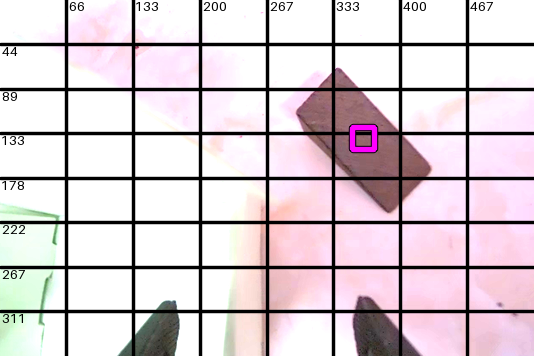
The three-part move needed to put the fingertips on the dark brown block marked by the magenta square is 5.0cm right, 3.2cm up and 6.4cm forward.
